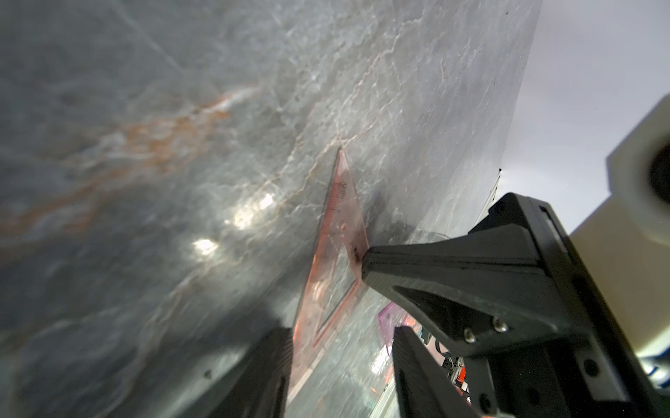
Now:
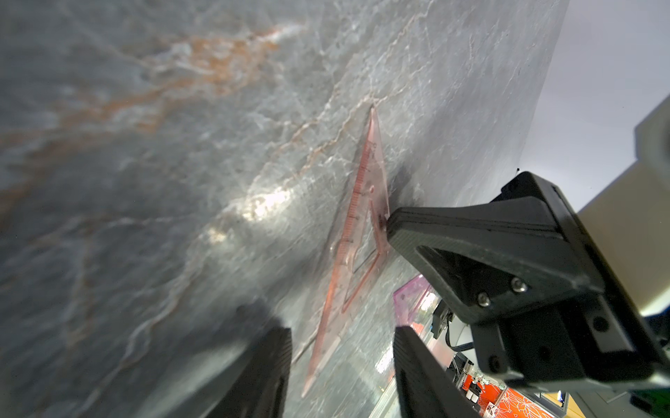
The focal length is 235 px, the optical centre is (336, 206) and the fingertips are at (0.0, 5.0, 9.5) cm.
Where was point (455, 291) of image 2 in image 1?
[440, 326]
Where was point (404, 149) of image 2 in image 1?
[379, 179]
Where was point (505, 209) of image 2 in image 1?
[482, 241]
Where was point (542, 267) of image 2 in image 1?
[518, 310]
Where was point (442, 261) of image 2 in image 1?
[423, 295]
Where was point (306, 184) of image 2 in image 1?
[272, 238]
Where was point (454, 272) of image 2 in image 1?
[439, 303]
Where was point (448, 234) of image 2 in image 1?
[419, 275]
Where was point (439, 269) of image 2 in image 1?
[421, 304]
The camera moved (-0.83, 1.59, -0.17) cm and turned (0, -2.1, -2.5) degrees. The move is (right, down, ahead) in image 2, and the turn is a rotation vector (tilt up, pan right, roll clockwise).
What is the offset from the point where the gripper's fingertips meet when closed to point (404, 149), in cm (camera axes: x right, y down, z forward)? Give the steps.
Match in image 1: (379, 179)
Lens distortion: small
Corrected for the turn = (379, 179) rotated by (0, 2.1, 2.5) degrees = (389, 181)
Disparity in y = 181 - 149 = 32 px
Pixels from centre = 181 - 206 = -25 px
Depth = (focal length · move down - pixels from centre · move ahead) / disparity = (235 · 1.59 - (-25) · (-0.17)) / 32 = (373.65 - 4.25) / 32 = 369.4 / 32 = 11.5 cm
Right of the camera ≈ 3.4 cm
Down from the camera ≈ -2.6 cm
From the fingertips = (right, down, depth) - fingertips = (3.4, -2.6, 11.5) - (0.0, 5.0, 9.5) = (3.4, -7.6, 2.0) cm
Would the fingertips close on that exact spot? no
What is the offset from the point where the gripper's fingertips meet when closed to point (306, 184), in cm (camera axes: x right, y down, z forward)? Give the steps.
Match in image 1: (272, 238)
Lens distortion: small
Corrected for the turn = (272, 238) rotated by (0, 2.1, 2.5) degrees = (280, 235)
Disparity in y = 235 - 184 = 51 px
Pixels from centre = 235 - 206 = 29 px
Depth = (focal length · move down - pixels from centre · move ahead) / disparity = (235 · 1.59 - 29 · (-0.17)) / 51 = (373.65 - (-4.93)) / 51 = 378.58 / 51 = 7.4 cm
Right of the camera = (x - centre x) · depth / focal length = (306 - 336) · 7.4 / 235 = -0.9 cm
Down from the camera = (y - centre y) · depth / focal length = (184 - 206) · 7.4 / 235 = -0.7 cm
From the fingertips = (right, down, depth) - fingertips = (-0.9, -0.7, 7.4) - (0.0, 5.0, 9.5) = (-0.9, -5.7, -2.1) cm
Would the fingertips close on that exact spot? no
